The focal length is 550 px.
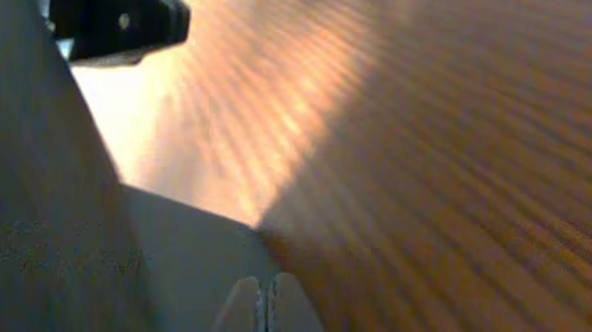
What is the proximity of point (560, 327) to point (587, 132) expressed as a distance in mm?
60

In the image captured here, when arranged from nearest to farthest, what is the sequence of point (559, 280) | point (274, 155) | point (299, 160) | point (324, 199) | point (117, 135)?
1. point (559, 280)
2. point (324, 199)
3. point (299, 160)
4. point (274, 155)
5. point (117, 135)

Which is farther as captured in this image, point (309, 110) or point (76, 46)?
point (309, 110)

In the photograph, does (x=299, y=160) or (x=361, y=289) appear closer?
(x=361, y=289)

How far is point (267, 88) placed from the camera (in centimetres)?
34.1

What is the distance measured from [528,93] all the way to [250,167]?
174 mm

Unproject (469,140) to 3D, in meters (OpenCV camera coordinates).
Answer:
(0.065, -0.010, 0.210)

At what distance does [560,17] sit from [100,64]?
0.187 metres

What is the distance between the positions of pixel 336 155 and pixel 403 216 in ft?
0.183

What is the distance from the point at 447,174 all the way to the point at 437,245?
27mm

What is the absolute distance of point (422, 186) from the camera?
0.221 meters

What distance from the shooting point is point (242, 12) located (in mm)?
404

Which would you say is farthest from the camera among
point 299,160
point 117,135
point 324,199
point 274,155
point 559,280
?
point 117,135

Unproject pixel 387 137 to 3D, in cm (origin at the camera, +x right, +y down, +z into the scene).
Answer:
(4.0, -1.3, 24.5)

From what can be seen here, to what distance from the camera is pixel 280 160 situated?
1.002 ft

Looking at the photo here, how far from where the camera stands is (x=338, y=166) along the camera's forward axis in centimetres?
26.6

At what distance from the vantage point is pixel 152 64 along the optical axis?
53.5cm

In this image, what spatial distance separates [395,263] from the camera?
0.222 metres

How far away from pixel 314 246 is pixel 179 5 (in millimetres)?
127

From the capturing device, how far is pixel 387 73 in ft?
0.844

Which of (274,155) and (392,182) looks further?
(274,155)

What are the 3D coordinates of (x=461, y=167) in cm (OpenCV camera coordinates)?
(6.1, 0.0, 21.0)

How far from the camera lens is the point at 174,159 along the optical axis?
1.384ft
